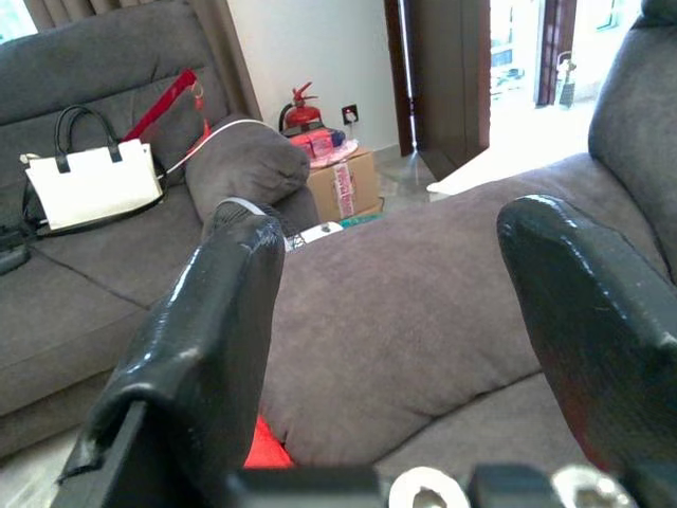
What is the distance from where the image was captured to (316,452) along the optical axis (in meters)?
0.440

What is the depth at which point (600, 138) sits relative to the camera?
0.659 m

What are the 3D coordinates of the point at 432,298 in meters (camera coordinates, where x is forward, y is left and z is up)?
(0.489, -0.113, -0.058)

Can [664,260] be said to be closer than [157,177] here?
Yes

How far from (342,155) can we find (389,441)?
0.946 meters

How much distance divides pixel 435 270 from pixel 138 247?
29.32 inches

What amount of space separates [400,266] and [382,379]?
138mm

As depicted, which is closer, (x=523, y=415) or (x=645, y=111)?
(x=523, y=415)

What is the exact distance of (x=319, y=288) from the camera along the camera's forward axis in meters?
0.503

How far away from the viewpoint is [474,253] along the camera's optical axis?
529mm

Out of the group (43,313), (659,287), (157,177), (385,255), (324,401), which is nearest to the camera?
(659,287)

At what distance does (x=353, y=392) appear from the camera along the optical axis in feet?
1.461

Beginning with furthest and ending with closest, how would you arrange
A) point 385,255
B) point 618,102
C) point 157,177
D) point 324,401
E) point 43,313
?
point 157,177
point 43,313
point 618,102
point 385,255
point 324,401

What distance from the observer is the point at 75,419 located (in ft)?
3.382

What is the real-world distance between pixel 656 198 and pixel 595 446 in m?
0.638

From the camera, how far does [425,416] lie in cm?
46.3

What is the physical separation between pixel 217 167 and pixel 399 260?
636 mm

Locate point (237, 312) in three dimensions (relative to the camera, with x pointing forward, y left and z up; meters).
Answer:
(0.064, 0.015, -0.010)

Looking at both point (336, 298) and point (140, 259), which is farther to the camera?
point (140, 259)

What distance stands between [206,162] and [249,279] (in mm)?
1084

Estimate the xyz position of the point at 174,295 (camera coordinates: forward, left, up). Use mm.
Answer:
(63, 24, -7)

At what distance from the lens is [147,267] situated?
0.951 metres

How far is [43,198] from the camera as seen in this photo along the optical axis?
1105 millimetres
